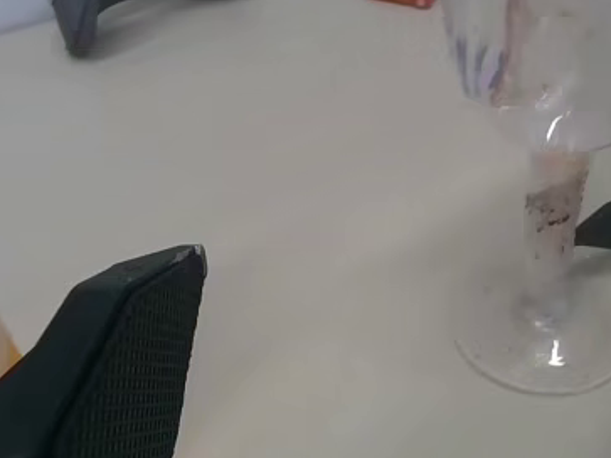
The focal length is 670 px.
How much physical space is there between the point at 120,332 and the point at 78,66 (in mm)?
488

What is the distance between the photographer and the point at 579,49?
14.4cm

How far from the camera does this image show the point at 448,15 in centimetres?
15.3

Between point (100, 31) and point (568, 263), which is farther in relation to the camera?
point (100, 31)

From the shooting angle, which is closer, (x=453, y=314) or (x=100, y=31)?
(x=453, y=314)

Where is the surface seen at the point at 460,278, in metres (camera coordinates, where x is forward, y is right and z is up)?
(0.271, 0.064, -0.021)

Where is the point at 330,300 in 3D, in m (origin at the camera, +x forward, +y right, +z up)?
(0.274, 0.011, -0.029)

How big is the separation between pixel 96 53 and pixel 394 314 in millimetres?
380

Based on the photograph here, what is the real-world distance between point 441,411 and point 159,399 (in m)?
0.159

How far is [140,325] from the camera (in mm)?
79

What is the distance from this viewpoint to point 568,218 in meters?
0.195

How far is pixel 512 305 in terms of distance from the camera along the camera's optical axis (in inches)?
10.06

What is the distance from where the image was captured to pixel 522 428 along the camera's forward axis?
21.3cm

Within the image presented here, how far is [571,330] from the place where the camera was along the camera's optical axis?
24.1 centimetres

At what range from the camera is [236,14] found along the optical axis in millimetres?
577

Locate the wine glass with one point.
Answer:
(578, 54)

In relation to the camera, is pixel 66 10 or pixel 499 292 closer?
pixel 499 292

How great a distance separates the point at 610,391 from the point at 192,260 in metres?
0.175
